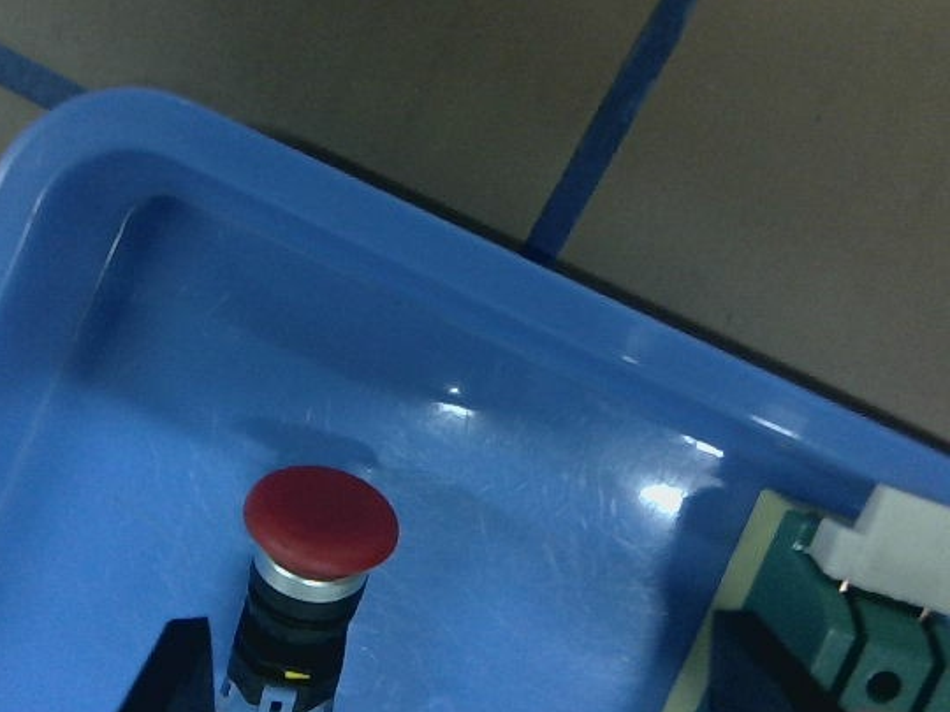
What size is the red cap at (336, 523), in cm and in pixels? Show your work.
True size ~ 3.6 cm
Opposite edges: (247, 523), (396, 523)
Size in pixels = 396 - 247 = 149 px
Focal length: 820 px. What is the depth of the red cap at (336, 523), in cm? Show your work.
Distance = focal length * true size / size in pixels = 820 * 3.6 / 149 = 19.8 cm
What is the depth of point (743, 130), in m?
0.225
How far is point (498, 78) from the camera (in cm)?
22.2
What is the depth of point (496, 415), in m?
0.233
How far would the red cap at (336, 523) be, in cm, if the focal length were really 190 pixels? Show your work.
Distance = focal length * true size / size in pixels = 190 * 3.6 / 149 = 4.6 cm
